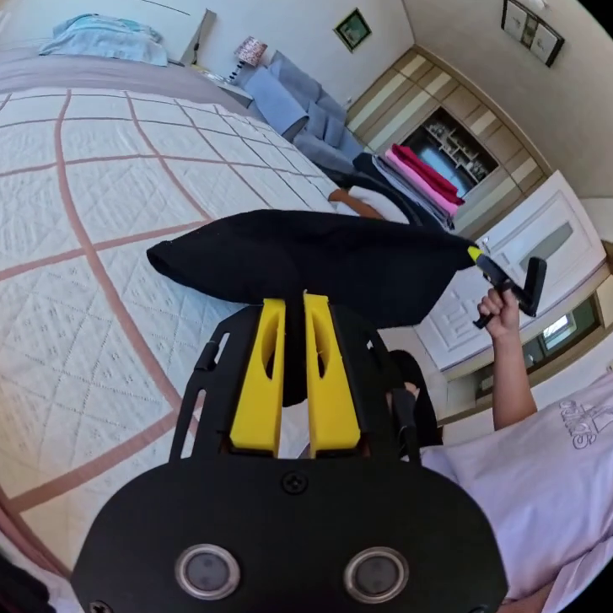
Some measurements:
| 3D distance between the spot at [286, 119] and the spot at [221, 438] (centimeters) | 218.0 |
| the spot at [242, 426] distance from viewpoint (centimeters) | 6.4 |
| the spot at [460, 360] camera range (centimeters) | 218.7 |
| the spot at [353, 376] camera range (centimeters) | 8.1 |
| viewer distance to the spot at [299, 190] (centimeters) | 65.9 |
